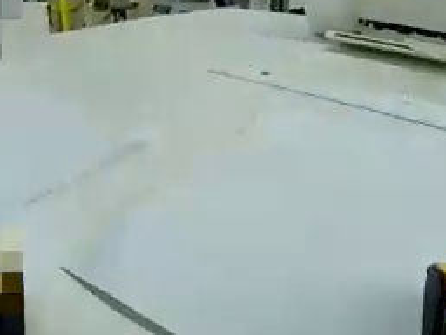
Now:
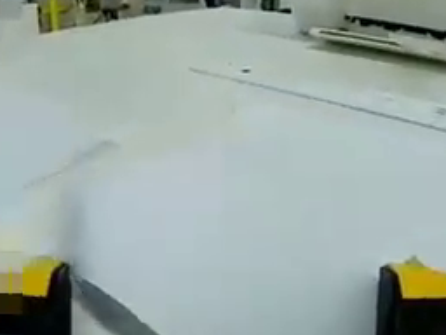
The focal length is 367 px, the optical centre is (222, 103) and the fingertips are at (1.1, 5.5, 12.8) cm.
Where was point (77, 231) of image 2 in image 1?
[102, 235]
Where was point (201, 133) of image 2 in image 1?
[224, 136]
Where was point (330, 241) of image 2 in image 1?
[358, 243]
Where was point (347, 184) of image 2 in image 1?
[370, 186]
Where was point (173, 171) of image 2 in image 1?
[198, 174]
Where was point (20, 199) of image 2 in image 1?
[39, 204]
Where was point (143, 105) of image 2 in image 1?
[163, 108]
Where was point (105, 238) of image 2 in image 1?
[130, 241]
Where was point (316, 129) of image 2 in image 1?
[337, 133]
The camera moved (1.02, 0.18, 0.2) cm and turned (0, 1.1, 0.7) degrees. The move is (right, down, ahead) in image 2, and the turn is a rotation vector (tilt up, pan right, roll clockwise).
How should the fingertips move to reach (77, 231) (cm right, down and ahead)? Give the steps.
Same point in image 1: (102, 235)
Lens distortion: too large to triangulate
Depth ~ 14.1 cm
Right of the camera ~ -6.2 cm
Down from the camera ~ 5.4 cm
Offset = (right, down, depth) - fingertips = (-6.2, 5.4, 14.1) - (1.1, 5.5, 12.8) = (-7.3, -0.1, 1.3) cm
If I closed now, would that point be between the fingertips? no
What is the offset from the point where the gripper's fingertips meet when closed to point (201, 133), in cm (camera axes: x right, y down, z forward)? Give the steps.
Same point in image 1: (224, 136)
Lens distortion: small
Without the rotation = (224, 136) rotated by (0, -1.1, -0.7) degrees = (217, 136)
Disparity in x = 217 - 201 = 16 px
Pixels from centre = 217 - 222 = -5 px
Depth = (focal length * move right - pixels from centre * move ahead) / disparity = (367 * 1.02 - (-5) * 0.2) / 16 = (374.34 - (-1)) / 16 = 375.34 / 16 = 23.5 cm
Right of the camera = (x - centre x) * depth / focal length = (201 - 222) * 23.5 / 367 = -1.3 cm
Down from the camera = (y - centre y) * depth / focal length = (133 - 103) * 23.5 / 367 = 1.9 cm
Offset = (right, down, depth) - fingertips = (-1.3, 1.9, 23.5) - (1.1, 5.5, 12.8) = (-2.4, -3.6, 10.7) cm
If I closed now, would that point be between the fingertips? no
